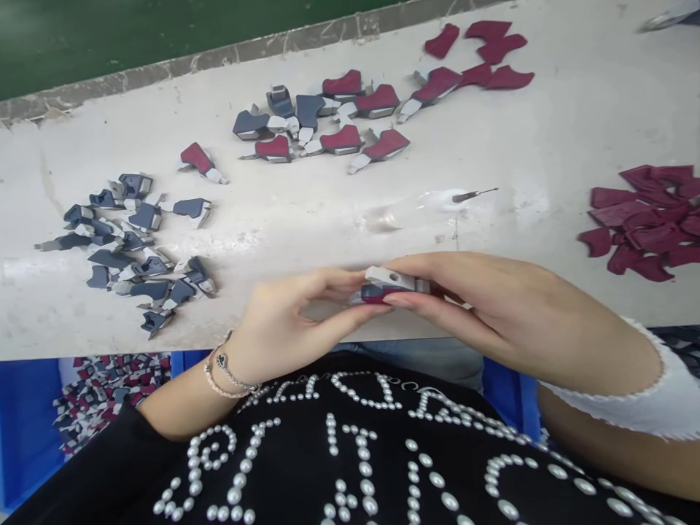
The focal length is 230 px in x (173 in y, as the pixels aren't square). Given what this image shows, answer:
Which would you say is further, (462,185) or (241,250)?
(462,185)

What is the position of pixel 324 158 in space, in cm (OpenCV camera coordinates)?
(-2.6, -14.1, 23.4)

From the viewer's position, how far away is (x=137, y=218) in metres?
0.193

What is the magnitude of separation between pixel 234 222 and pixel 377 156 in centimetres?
16.8

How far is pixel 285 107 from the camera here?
0.671ft

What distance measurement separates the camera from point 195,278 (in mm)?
211

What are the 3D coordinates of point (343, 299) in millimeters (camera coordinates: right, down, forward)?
(-7, 40, 194)

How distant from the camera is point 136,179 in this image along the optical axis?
189mm

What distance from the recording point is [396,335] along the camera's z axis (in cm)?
28.1

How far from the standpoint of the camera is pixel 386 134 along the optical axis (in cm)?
22.6

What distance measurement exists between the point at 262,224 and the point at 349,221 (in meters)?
0.094

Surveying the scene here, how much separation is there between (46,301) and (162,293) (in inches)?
7.40

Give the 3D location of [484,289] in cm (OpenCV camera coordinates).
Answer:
(6.1, 1.7, 13.5)

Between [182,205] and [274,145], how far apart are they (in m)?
0.125

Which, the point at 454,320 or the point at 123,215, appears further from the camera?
the point at 123,215

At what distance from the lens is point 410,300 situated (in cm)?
15.1

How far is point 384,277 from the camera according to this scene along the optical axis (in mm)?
157

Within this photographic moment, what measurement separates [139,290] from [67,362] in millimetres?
591

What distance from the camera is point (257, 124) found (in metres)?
0.199

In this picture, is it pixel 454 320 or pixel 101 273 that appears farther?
pixel 101 273

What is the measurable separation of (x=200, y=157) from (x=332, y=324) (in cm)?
24.7
